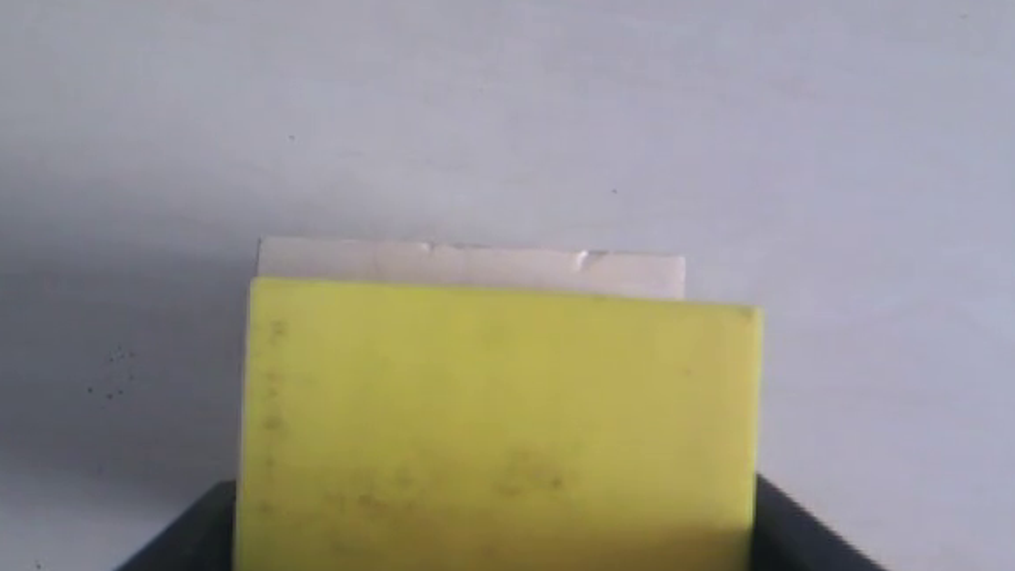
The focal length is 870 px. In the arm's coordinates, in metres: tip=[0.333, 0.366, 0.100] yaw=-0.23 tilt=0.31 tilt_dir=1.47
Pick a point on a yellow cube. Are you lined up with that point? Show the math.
Yellow cube: pixel (494, 511)
Going straight down, the gripper lands at: (484, 542)
Error right in the image ≈ 0.001 m
Error up in the image ≈ 0.009 m
Image right, in the arm's axes = (cos(yaw), sin(yaw)) = (cos(-0.23), sin(-0.23)) = (0.974, -0.228)
Image up, in the arm's axes = (-sin(yaw), cos(yaw)) = (0.228, 0.974)
Move = error right × image right + error up × image up = 0.001 × (0.974, -0.228) + 0.009 × (0.228, 0.974) = (0.003, 0.009) m
Target = tip + move = (0.333, 0.366) + (0.003, 0.009) = (0.336, 0.375) m
Distance to move = √(0.003² + 0.009²) = 0.009 m
Lined up (within 0.02 m)? 0.009 < 0.02, so yes
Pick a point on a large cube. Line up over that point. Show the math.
Large cube: pixel (467, 268)
Going straight down, the gripper lands at: (484, 542)
Error right in the image ≈ -0.004 m
Error up in the image ≈ 0.037 m
Image right, in the arm's axes = (cos(yaw), sin(yaw)) = (cos(-0.23), sin(-0.23)) = (0.974, -0.228)
Image up, in the arm's axes = (-sin(yaw), cos(yaw)) = (0.228, 0.974)
Move = error right × image right + error up × image up = -0.004 × (0.974, -0.228) + 0.037 × (0.228, 0.974) = (0.005, 0.037) m
Target = tip + move = (0.333, 0.366) + (0.005, 0.037) = (0.338, 0.403) m
Distance to move = √(0.005² + 0.037²) = 0.037 m
Lined up before the move (within 0.02 m)? 0.037 ≥ 0.02, so no
